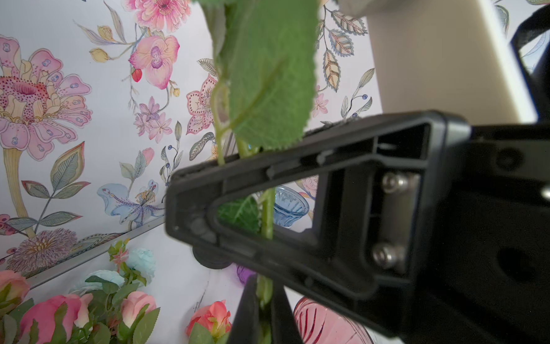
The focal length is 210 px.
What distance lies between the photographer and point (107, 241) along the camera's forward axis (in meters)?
0.463

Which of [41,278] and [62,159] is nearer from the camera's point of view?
[62,159]

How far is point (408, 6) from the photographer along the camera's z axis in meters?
0.077

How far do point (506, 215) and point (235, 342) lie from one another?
7.6cm

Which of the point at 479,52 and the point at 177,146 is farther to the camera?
the point at 177,146

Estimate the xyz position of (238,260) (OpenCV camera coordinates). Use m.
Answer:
(-0.011, 0.025, 0.062)

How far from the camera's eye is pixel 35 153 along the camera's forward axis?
283mm

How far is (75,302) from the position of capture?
0.264 m

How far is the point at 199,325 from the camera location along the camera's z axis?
336mm

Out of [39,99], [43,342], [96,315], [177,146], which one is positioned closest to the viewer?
[43,342]

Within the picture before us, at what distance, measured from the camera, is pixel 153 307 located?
33.5 cm

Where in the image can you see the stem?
(268, 214)

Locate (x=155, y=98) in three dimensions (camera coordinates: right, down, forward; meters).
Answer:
(-0.244, -0.140, 0.412)

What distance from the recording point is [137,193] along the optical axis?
1.561 ft

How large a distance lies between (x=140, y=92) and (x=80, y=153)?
14.1 centimetres

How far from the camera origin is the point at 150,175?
0.487m

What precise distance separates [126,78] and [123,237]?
0.342 m

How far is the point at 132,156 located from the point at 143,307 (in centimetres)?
26.9
